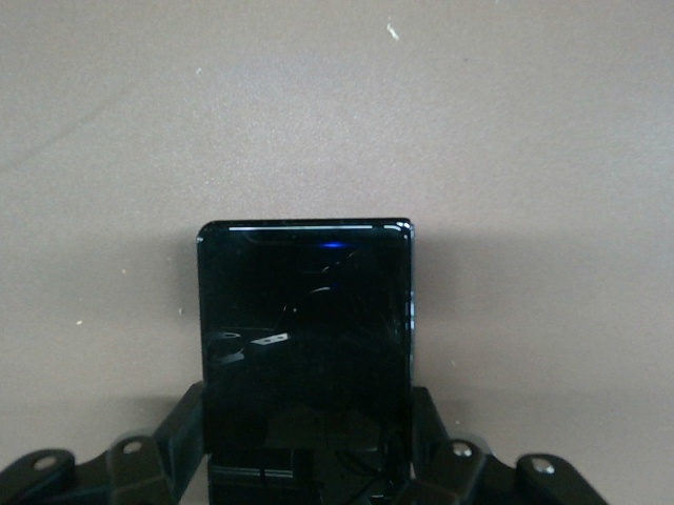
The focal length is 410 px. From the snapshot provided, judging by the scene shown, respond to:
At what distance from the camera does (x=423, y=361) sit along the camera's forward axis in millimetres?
150

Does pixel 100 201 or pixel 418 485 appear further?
pixel 100 201

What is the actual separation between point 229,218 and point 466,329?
94 millimetres

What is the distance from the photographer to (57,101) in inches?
5.48

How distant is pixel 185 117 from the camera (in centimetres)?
14.0

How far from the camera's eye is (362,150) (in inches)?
5.59

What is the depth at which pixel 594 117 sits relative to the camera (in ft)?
0.465

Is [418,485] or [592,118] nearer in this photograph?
[418,485]

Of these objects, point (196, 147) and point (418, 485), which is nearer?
point (418, 485)

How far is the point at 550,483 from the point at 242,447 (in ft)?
0.301

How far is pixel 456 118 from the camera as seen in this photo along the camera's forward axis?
0.141 meters

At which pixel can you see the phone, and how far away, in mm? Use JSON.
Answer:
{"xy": [305, 337], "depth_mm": 131}

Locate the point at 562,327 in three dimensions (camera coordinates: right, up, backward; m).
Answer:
(0.082, -0.027, -0.149)

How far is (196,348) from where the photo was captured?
0.486ft

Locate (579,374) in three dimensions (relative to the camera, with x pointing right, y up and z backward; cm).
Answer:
(9.0, -4.5, -15.1)

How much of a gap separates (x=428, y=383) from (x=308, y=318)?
55mm

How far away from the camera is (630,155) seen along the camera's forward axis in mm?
143

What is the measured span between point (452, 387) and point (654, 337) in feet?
0.254
